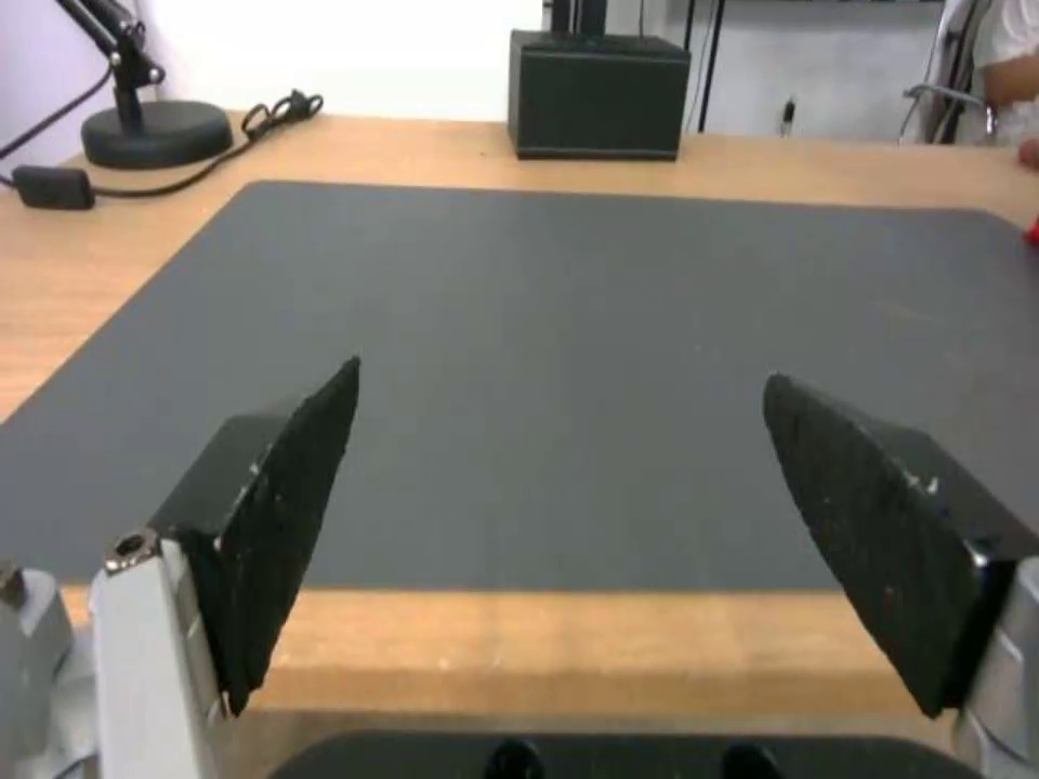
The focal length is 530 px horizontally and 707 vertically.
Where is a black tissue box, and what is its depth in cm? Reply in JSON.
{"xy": [596, 95], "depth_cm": 60.5}
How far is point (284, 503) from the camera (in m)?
0.093
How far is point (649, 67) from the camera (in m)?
0.596
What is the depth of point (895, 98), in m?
2.895
